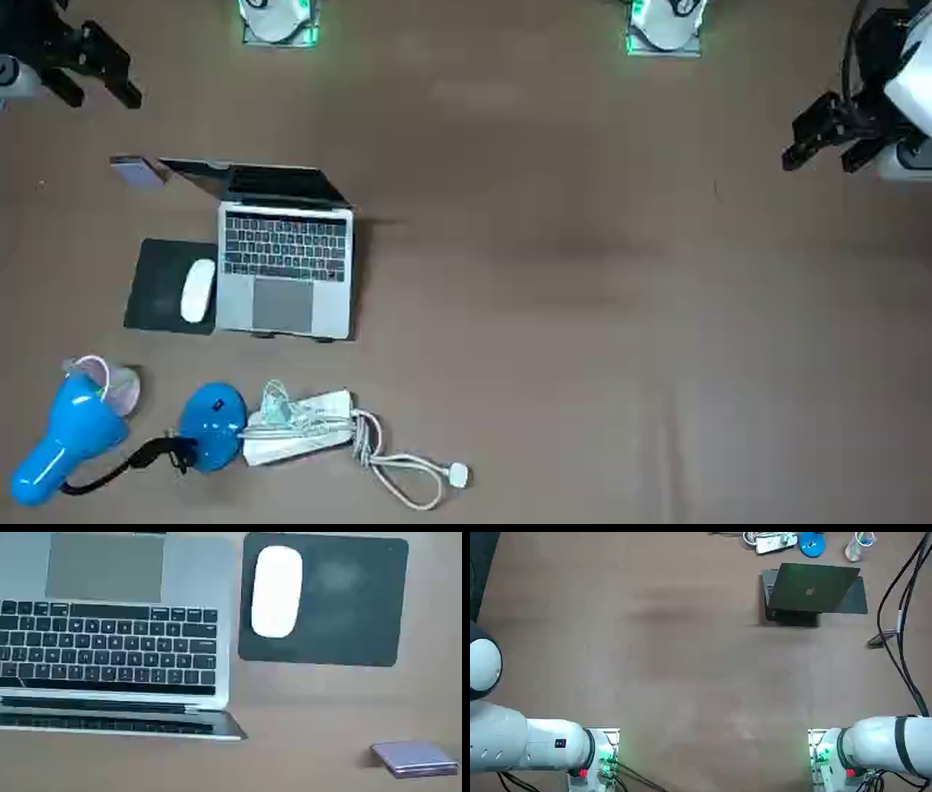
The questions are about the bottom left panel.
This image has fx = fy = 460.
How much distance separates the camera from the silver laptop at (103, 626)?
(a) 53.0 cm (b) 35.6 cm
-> (a)
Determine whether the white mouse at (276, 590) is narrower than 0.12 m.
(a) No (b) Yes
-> (b)
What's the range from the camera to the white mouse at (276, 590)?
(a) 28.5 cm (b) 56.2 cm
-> (b)
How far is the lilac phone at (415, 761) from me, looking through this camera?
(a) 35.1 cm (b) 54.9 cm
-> (b)
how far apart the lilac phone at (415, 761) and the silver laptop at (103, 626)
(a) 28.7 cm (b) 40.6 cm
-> (b)
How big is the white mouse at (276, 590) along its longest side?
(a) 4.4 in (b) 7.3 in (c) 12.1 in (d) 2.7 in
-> (a)
